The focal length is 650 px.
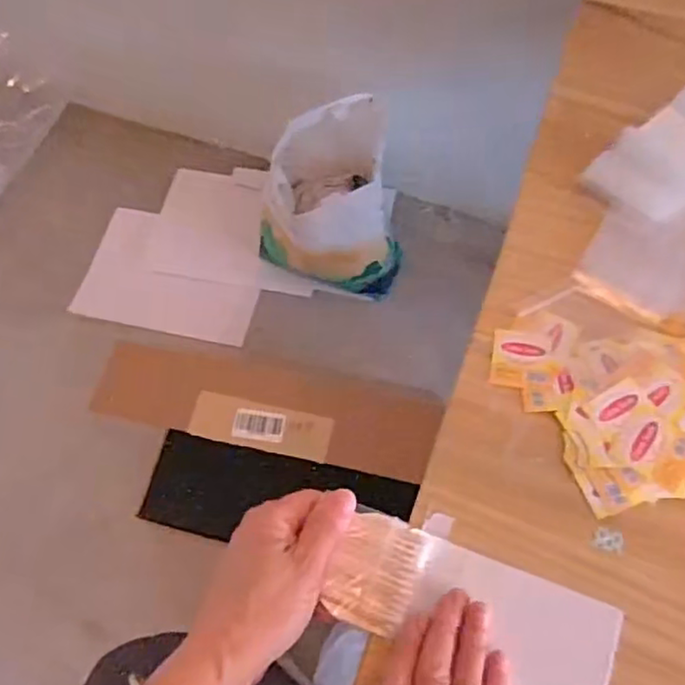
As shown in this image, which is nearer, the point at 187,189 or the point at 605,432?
the point at 605,432

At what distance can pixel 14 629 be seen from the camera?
38.60 inches

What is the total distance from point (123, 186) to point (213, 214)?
39.3 cm

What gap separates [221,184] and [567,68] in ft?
2.662

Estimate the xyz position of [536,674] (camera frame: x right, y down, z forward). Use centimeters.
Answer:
(11.4, 19.5, 38.4)

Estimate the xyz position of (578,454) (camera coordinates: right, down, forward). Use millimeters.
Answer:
(154, 73, 426)

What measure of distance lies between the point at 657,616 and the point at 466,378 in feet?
0.612

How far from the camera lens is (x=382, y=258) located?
41.00 inches

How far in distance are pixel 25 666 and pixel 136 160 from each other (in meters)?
1.048

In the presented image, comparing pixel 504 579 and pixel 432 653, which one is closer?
pixel 432 653

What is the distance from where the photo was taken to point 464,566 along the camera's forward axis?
403 millimetres

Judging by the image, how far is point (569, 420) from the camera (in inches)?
17.03

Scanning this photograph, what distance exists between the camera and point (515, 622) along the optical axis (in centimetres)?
39.5

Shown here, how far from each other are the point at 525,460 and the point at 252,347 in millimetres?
778

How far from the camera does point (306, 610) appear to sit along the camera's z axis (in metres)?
0.360

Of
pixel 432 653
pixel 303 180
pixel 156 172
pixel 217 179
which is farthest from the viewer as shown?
pixel 156 172

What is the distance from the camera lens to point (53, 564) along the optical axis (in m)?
1.036

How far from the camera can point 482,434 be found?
0.436 metres

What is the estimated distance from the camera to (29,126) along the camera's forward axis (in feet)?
4.626

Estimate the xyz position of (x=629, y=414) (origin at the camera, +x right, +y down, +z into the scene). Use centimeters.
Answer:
(18.7, 4.7, 42.6)

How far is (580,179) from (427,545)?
0.312m

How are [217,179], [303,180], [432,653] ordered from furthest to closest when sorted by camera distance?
[217,179]
[303,180]
[432,653]

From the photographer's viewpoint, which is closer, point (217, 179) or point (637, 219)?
point (637, 219)
